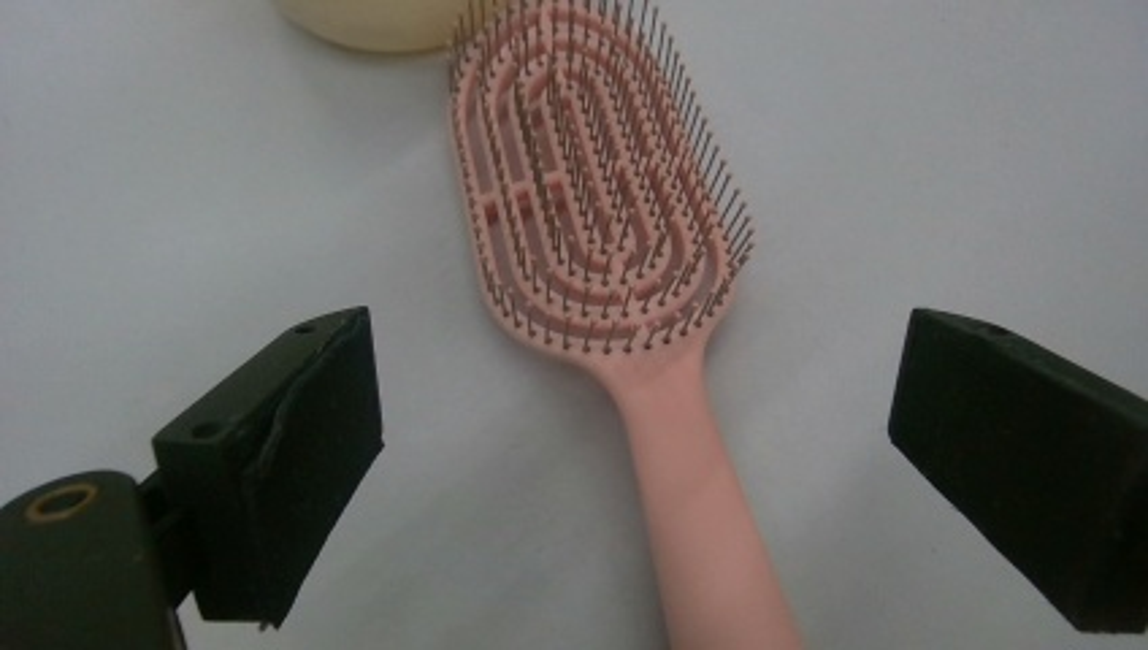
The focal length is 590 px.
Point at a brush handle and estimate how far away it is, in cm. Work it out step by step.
Position in the image: (724, 599)
Edges: (648, 531), (742, 498)
Span in pixels = √((742 - 648)² + (531 - 498)²) = 100 px
True span ≈ 2.2 cm
Depth = focal length · true span / span in pixels = 590 · 2.2 / 100 = 13.0 cm
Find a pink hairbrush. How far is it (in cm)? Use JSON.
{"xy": [610, 234], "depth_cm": 16.6}
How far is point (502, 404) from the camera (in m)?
0.158
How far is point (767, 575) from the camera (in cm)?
12.4
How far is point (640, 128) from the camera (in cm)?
18.2
